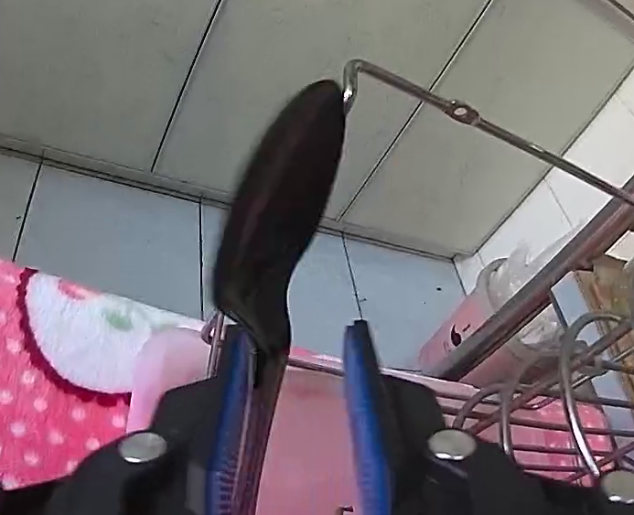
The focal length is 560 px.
I'd like the distance from the camera to point [76, 351]. [m] Leave out the unit.
0.28
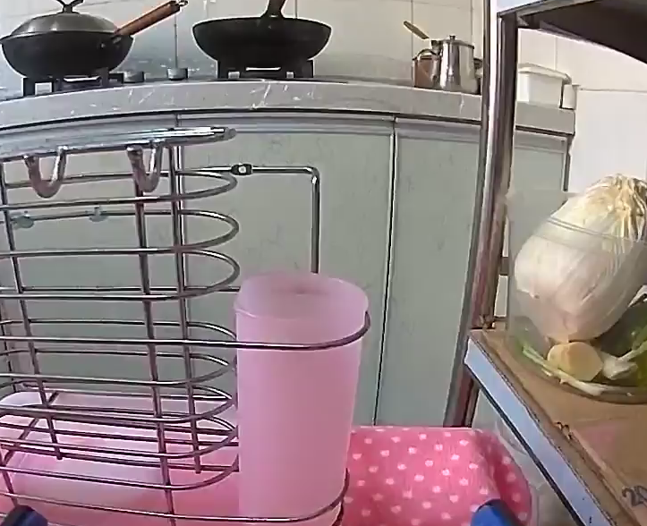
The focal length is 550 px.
I'd like the distance from the camera to point [42, 65]. [m] Leave out the unit.
1.08
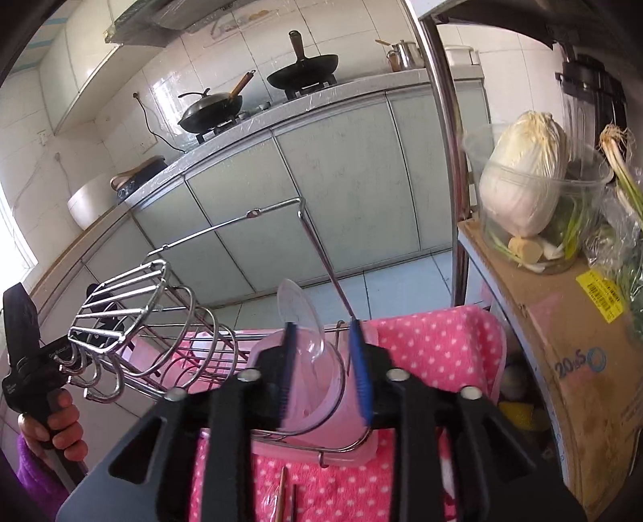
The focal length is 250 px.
I'd like the distance from the camera to point [261, 425]. [m] Leave out the unit.
0.06
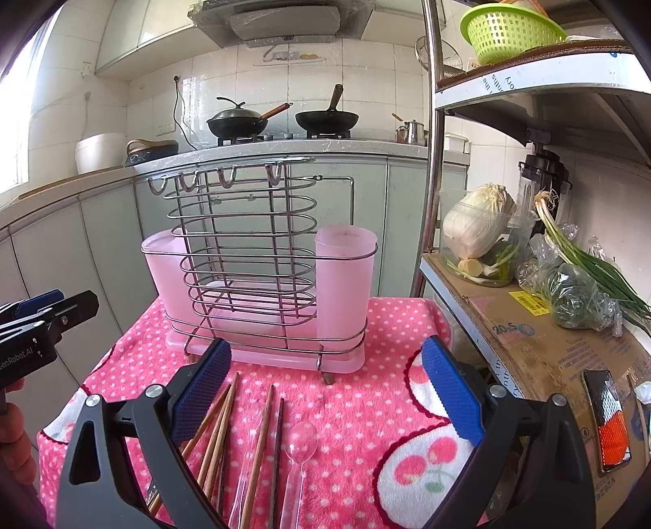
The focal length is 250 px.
I'd like the distance from the camera to point [207, 162]. [m] Leave out the unit.
0.88
